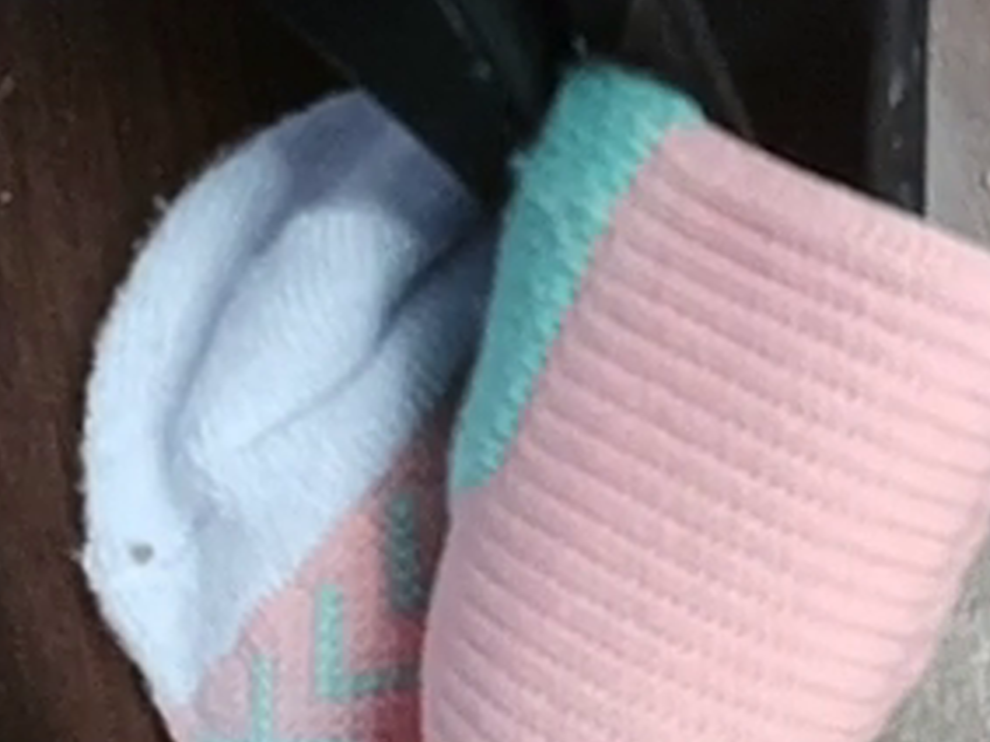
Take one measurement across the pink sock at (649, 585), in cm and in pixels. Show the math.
Real size ≈ 3.5 cm
Edge pixels: (456, 494), (896, 701)
Size in the image = √((896 - 456)² + (701 - 494)²) = 486 px
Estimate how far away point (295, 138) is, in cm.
11.7
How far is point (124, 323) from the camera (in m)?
0.114
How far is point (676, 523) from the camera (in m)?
0.074
